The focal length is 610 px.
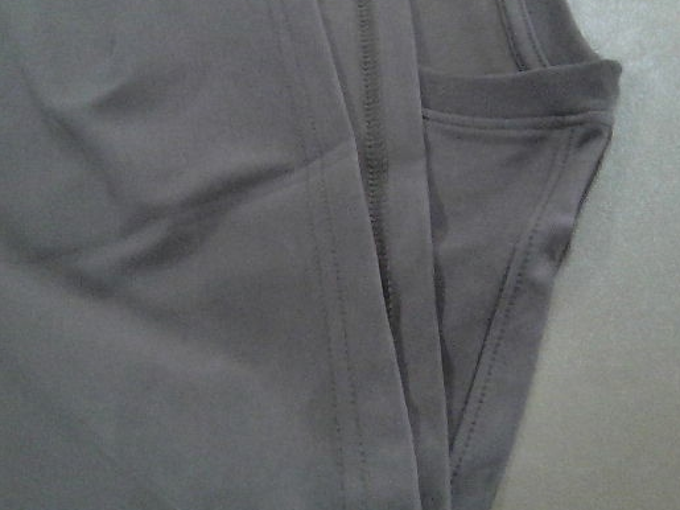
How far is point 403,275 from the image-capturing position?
193 mm

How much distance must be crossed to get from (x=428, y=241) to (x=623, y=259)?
58mm

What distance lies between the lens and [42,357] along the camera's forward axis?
0.732 feet

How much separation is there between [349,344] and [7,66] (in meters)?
0.215

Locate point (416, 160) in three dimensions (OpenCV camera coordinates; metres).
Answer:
(0.026, -0.032, 0.206)

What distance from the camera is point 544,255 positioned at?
0.600ft

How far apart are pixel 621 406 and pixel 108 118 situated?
0.216m

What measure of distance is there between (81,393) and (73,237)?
6.2cm

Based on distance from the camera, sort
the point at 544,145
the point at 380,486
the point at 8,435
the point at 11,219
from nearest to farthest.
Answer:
1. the point at 380,486
2. the point at 544,145
3. the point at 8,435
4. the point at 11,219

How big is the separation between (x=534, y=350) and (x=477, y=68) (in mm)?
100

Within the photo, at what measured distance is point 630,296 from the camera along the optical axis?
17.3 centimetres

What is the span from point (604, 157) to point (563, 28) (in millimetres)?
51

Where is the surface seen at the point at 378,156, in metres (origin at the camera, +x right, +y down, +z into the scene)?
(0.013, -0.034, 0.211)

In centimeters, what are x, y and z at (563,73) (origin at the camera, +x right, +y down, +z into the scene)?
(7.4, -6.0, 20.1)

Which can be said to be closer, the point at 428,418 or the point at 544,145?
the point at 428,418

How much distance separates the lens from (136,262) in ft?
0.739

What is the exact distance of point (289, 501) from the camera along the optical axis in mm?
178

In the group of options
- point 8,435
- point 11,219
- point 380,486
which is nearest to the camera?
point 380,486

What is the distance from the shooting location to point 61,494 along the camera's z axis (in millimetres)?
203

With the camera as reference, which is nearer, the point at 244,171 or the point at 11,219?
the point at 244,171

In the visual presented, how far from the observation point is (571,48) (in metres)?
0.203

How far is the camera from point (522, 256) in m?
0.185

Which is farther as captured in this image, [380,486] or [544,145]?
[544,145]
